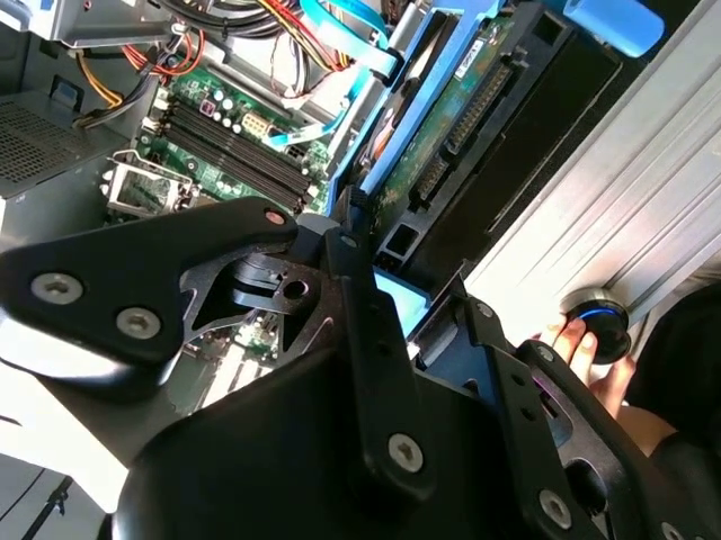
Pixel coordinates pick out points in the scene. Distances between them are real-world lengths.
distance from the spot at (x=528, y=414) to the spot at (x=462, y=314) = 1.6 inches
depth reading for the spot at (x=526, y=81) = 4.1 inches
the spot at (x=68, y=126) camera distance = 14.4 inches
